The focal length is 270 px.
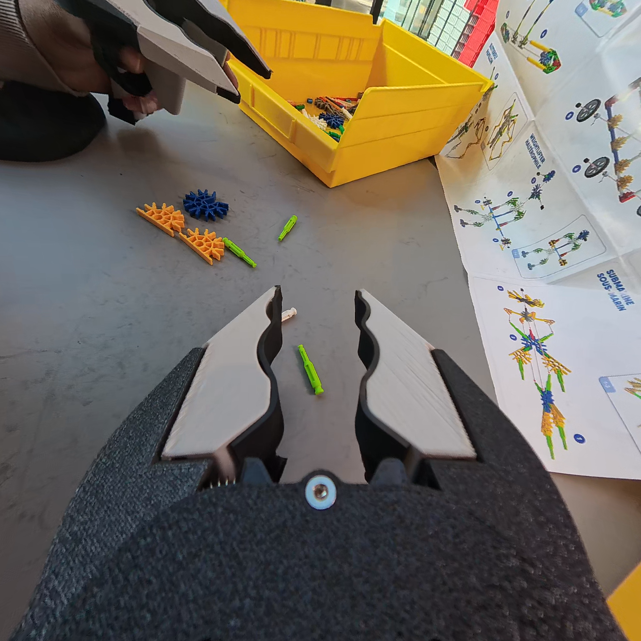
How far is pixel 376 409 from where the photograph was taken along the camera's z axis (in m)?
0.07

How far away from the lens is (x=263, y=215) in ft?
0.87

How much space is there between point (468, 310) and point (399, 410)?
23.2 centimetres

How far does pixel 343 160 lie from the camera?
29.1cm

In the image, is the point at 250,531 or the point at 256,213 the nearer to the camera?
the point at 250,531

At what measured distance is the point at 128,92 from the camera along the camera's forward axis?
0.24 metres

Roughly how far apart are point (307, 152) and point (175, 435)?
31.3 centimetres

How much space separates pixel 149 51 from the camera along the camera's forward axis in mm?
178

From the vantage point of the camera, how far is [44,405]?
143 millimetres

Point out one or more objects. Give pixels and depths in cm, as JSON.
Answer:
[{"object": "table", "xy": [407, 267], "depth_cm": 27.9}, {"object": "short green rod", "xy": [310, 369], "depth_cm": 18.5}, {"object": "blue snowflake connector", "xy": [205, 204], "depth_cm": 24.5}, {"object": "white rod", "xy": [288, 313], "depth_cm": 20.6}]

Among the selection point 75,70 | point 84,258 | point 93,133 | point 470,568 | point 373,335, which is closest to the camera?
point 470,568

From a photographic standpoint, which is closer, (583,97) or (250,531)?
(250,531)

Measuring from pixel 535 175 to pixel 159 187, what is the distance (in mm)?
411

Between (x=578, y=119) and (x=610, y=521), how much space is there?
35.7 centimetres

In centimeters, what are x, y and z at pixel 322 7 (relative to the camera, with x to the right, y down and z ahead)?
(0.2, -40.6, 34.9)

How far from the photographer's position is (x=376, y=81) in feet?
1.53

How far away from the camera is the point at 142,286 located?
7.63 inches

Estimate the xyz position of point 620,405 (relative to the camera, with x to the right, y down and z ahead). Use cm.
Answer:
(23.2, 6.6, 20.8)
